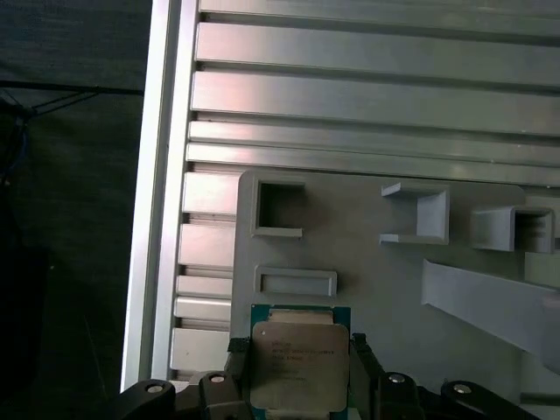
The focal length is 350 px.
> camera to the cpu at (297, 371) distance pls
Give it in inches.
5.9 inches
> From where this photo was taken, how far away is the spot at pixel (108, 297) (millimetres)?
1108 millimetres
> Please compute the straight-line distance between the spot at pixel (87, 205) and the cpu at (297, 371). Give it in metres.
1.169 metres
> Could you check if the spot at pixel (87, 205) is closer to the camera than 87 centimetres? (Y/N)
N
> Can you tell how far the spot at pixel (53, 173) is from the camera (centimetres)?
113.4 centimetres
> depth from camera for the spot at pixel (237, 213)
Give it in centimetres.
26.2 centimetres
